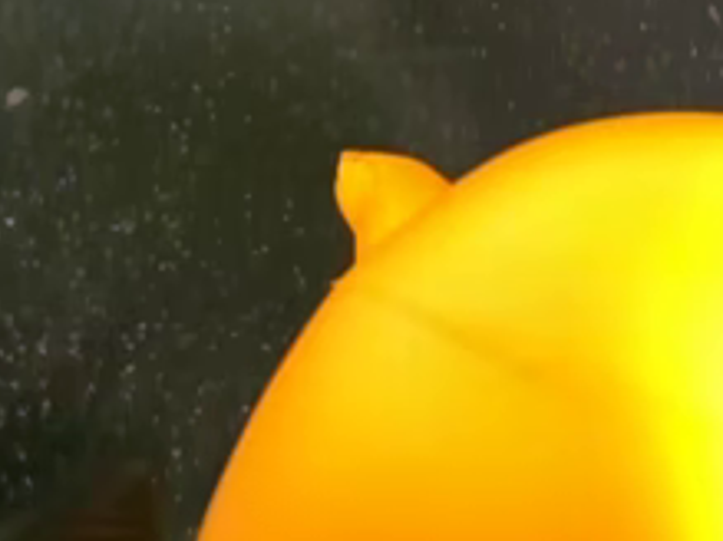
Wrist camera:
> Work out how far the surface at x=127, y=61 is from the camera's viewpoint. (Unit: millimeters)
approximately 228 mm
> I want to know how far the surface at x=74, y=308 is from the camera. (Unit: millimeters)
approximately 219 mm
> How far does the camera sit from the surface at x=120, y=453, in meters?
approximately 0.211 m
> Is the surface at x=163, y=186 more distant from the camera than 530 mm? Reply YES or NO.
NO
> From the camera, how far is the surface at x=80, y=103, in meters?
approximately 0.229 m
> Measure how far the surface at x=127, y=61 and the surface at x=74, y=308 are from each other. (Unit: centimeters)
approximately 5.1 cm
